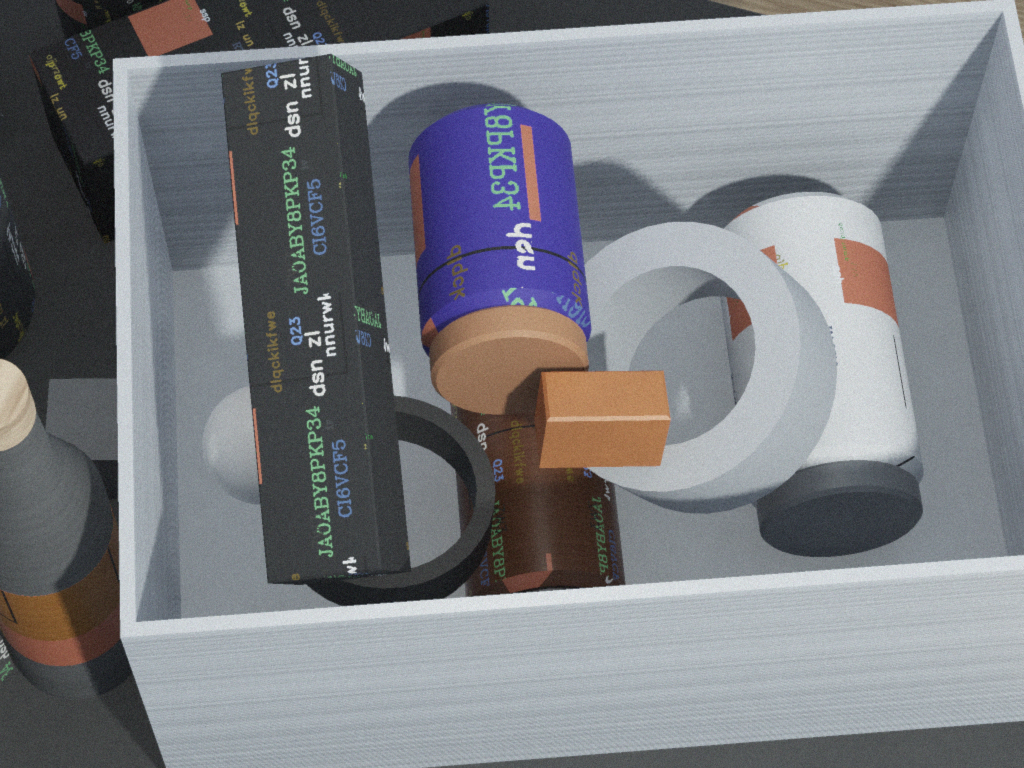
Checking: how far is the jar at [872, 395] from my camera right now? 110.7 centimetres
Between the box at [315, 322] and the point at [866, 114], which is further from where the shot was taken? the point at [866, 114]
At what distance from the camera does the block at [601, 419] appear? 101.4 centimetres
